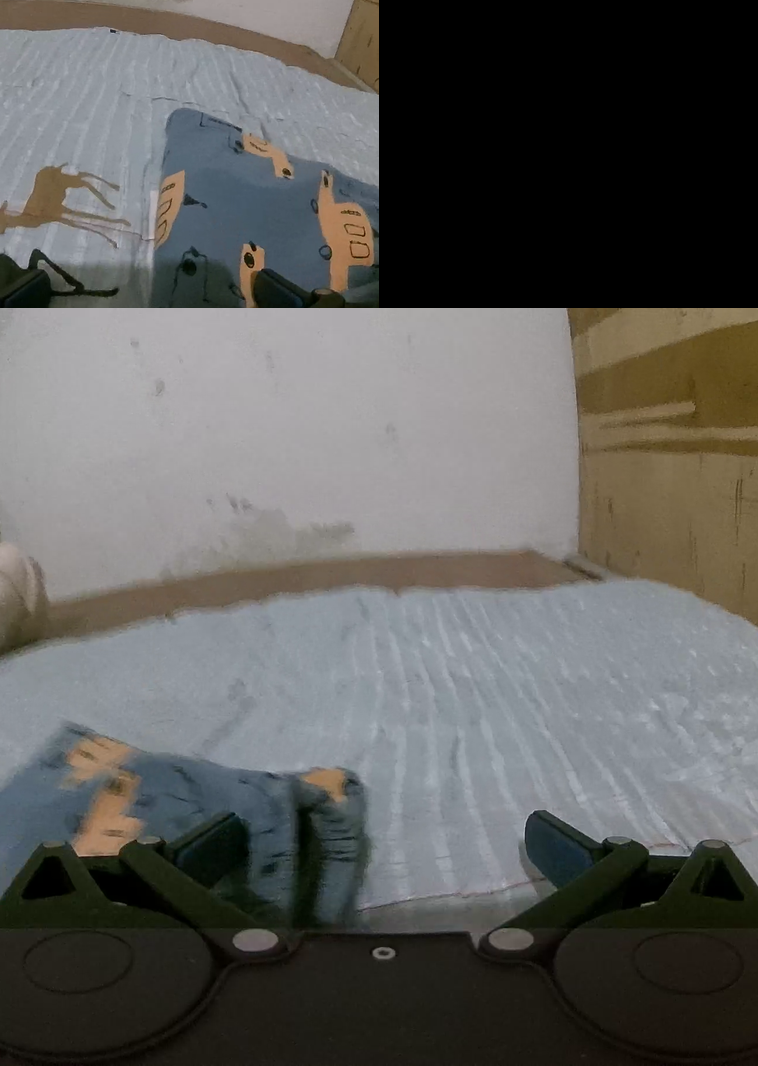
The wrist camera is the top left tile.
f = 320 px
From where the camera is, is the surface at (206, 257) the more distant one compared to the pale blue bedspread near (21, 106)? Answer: nope
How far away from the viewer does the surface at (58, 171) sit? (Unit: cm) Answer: 21.2 centimetres
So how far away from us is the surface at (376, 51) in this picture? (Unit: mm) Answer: 1128 millimetres
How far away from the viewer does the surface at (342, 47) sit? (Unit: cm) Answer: 137.4 centimetres
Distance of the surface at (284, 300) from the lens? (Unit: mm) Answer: 111 millimetres
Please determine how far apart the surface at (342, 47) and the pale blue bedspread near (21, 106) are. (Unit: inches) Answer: 58.9 inches
